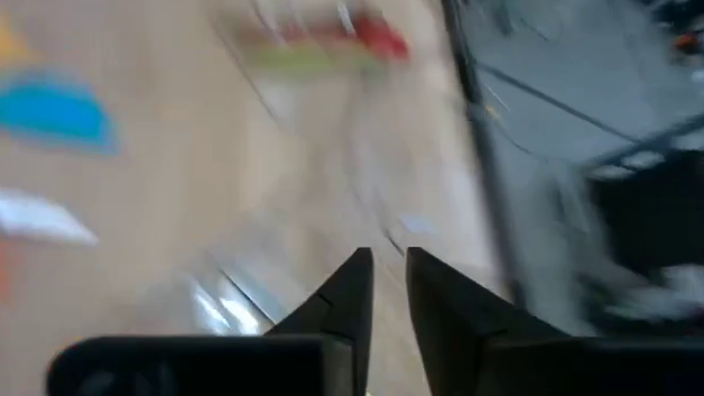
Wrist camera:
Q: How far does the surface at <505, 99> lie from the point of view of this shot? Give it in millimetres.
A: 2500 mm
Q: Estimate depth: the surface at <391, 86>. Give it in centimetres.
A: 45.8 cm
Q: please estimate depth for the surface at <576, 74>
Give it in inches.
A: 117.2 in
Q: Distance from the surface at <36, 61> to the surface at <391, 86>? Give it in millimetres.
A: 342 mm
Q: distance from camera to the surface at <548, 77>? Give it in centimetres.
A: 281.3 cm
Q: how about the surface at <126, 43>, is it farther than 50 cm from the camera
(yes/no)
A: No
